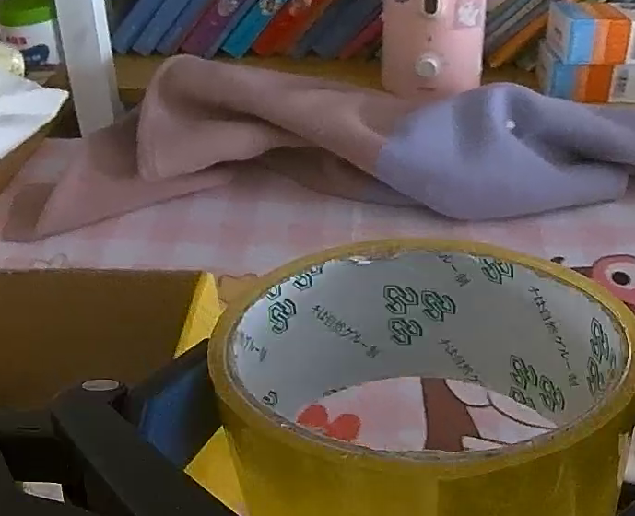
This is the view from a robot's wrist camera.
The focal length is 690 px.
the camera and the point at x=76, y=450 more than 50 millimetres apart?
Yes.
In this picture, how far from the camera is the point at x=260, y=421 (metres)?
0.106 metres.
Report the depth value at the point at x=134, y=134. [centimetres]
52.9 centimetres.
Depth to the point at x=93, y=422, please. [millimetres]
91 millimetres.
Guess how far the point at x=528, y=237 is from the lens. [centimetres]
47.4 centimetres.
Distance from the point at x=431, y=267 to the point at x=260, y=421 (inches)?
2.3 inches.
